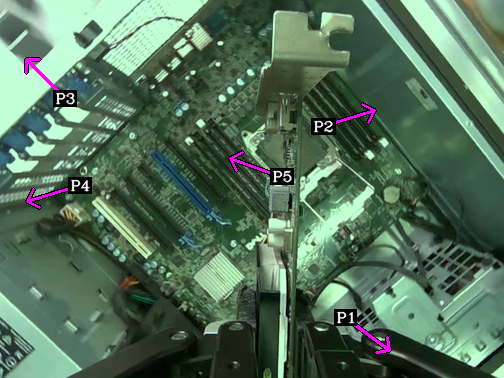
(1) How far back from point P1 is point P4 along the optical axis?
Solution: Approximately 245 millimeters
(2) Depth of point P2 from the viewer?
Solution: Approximately 362 millimeters
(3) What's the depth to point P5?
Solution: Approximately 372 millimeters
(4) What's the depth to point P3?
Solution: Approximately 365 millimeters
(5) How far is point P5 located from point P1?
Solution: Approximately 298 millimeters
